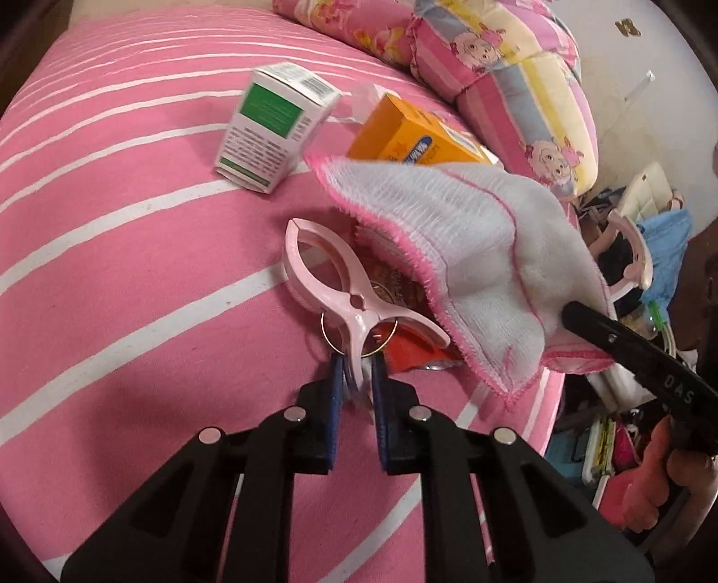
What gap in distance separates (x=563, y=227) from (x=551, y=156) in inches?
17.93

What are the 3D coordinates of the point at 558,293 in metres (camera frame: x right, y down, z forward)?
(0.117, 0.000, 0.128)

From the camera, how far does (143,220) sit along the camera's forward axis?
0.111m

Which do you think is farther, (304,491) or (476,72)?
(476,72)

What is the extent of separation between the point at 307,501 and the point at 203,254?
0.125 meters

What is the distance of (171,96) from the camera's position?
0.527ft

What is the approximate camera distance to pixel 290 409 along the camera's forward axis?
80 mm

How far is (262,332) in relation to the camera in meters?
0.120

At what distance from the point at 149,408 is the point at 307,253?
111 millimetres

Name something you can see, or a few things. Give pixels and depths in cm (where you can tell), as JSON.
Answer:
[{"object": "green-and-white box", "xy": [273, 130], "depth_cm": 11.6}, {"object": "pink striped bed", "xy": [112, 250]}, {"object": "pink clothes peg", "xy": [340, 292]}]

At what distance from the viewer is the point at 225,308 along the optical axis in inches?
4.58

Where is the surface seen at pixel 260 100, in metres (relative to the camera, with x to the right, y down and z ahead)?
(-0.047, -0.093, 0.104)

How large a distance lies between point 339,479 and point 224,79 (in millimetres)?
360

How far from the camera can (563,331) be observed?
0.425 feet

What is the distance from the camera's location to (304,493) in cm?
9.2

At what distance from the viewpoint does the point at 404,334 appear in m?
0.135

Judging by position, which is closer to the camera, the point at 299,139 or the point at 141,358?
the point at 141,358
